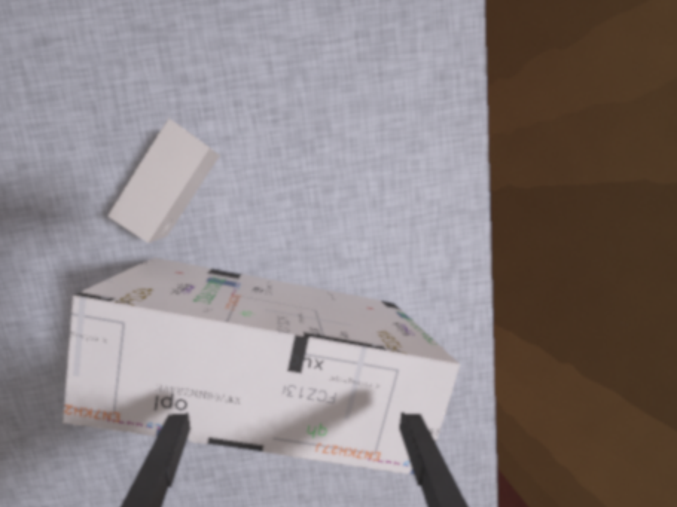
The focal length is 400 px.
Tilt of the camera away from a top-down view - 11 degrees
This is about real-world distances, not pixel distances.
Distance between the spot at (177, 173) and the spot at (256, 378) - 12 centimeters
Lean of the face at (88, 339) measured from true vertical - 90 degrees
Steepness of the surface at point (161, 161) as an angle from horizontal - 0 degrees
